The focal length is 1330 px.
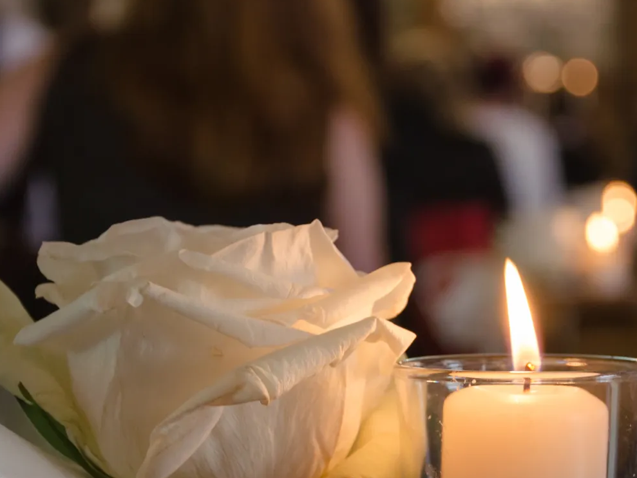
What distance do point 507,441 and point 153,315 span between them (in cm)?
12

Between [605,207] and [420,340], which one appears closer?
[420,340]

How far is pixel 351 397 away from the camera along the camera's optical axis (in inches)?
16.9

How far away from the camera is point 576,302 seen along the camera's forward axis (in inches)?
110

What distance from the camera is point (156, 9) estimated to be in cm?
157

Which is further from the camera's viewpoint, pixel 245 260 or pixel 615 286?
pixel 615 286

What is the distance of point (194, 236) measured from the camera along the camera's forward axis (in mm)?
422

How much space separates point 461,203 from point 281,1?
1.92 meters

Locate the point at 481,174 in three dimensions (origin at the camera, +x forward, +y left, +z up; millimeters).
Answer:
(3467, -425, 167)

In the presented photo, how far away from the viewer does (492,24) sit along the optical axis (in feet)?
49.0

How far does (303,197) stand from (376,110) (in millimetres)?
194

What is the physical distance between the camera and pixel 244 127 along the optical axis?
1.56 metres

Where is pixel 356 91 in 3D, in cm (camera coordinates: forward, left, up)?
(167, -5, 18)

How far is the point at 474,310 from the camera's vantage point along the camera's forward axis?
77.8 inches

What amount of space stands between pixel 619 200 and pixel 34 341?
11.9 ft

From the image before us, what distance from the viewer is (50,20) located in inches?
115

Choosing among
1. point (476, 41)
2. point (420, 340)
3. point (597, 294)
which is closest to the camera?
point (420, 340)

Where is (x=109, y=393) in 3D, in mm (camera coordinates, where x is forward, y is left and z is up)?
(416, 66, -48)

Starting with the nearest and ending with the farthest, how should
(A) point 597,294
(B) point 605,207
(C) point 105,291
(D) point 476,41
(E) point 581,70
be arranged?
(C) point 105,291 < (A) point 597,294 < (B) point 605,207 < (D) point 476,41 < (E) point 581,70

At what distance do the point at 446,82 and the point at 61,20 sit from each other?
119 centimetres

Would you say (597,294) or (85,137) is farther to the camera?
(597,294)

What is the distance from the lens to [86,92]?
5.05 feet

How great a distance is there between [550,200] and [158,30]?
4.16 meters
